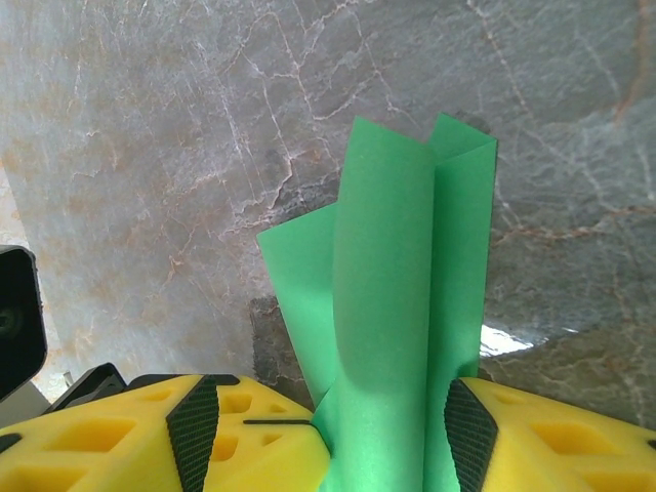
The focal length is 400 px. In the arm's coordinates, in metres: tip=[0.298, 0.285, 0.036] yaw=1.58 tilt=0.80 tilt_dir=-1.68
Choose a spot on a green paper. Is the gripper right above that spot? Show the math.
Green paper: at (400, 309)
Where the gripper would land: (339, 389)
Offset right in the image ~ 0.011 m
Offset up in the image ~ 0.025 m
Image right, in the arm's axes = (cos(yaw), sin(yaw)) = (cos(1.58), sin(1.58)) = (-0.009, 1.000)
Image up, in the arm's axes = (-sin(yaw), cos(yaw)) = (-1.000, -0.009)
Move = offset right * image right + offset up * image up = 0.011 * (-0.009, 1.000) + 0.025 * (-1.000, -0.009) = (-0.025, 0.011) m
Goal = tip + move = (0.298, 0.285) + (-0.025, 0.011) = (0.273, 0.296) m
Distance to move = sqrt((-0.025)**2 + 0.011**2) = 0.027 m
Lined up (within 0.02 m)? 0.027 >= 0.02, so no
